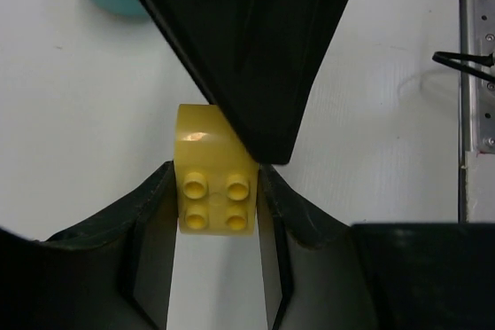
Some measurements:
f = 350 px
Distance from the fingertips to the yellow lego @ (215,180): 0.019 meters.
